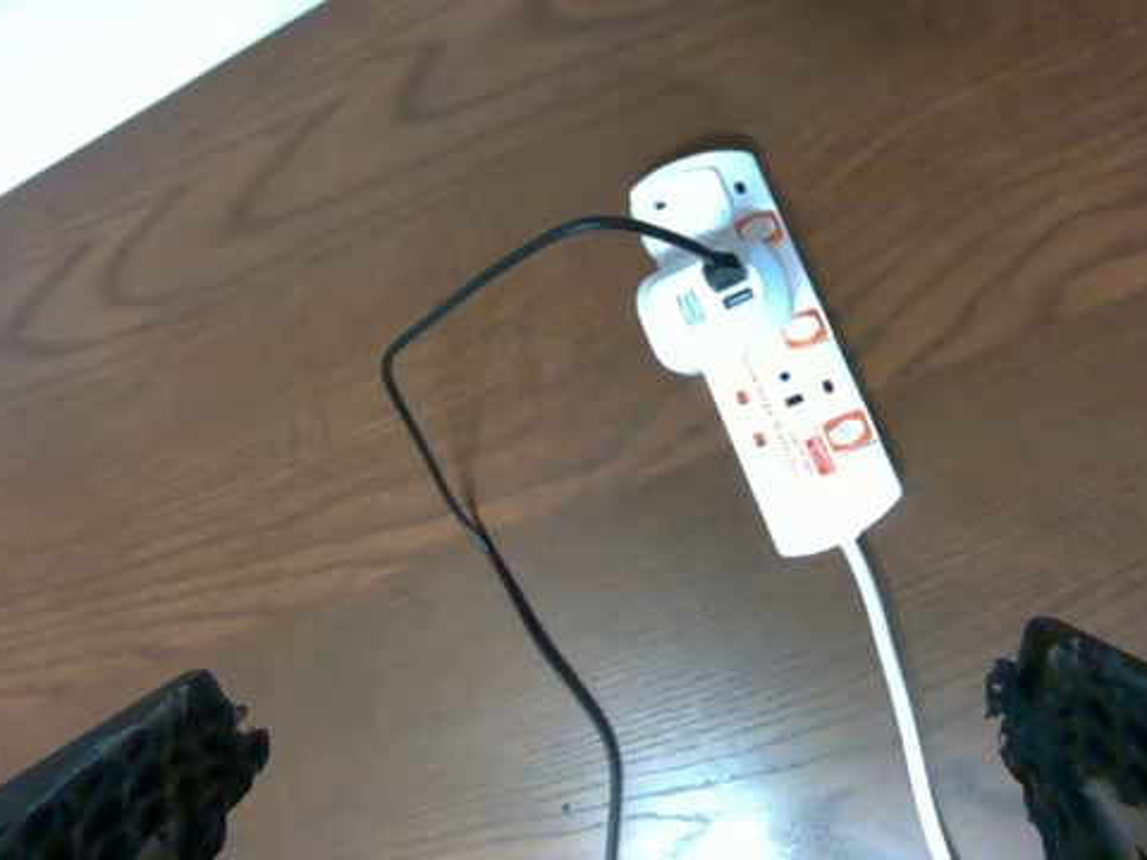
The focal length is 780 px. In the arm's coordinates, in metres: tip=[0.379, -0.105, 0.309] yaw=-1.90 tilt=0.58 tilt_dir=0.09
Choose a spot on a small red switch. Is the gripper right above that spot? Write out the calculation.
Small red switch: pixel (839, 435)
Going straight down, the gripper lands at: (752, 550)
Gap right in the picture: about 0.044 m
Gap up in the picture: about 0.057 m
Picture right, in the arm's axes = (cos(yaw), sin(yaw)) = (cos(-1.90), sin(-1.90)) = (-0.323, -0.946)
Picture up, in the arm's axes = (-sin(yaw), cos(yaw)) = (0.946, -0.323)
Move = gap right * picture right + gap up * picture up = 0.044 * (-0.323, -0.946) + 0.057 * (0.946, -0.323) = (0.040, -0.060) m
Target = tip + move = (0.379, -0.105) + (0.040, -0.060) = (0.419, -0.165) m
Distance to move = sqrt(0.040^2 + (-0.060)^2) = 0.072 m
Lined up (within 0.02 m)? 0.072 >= 0.02, so no
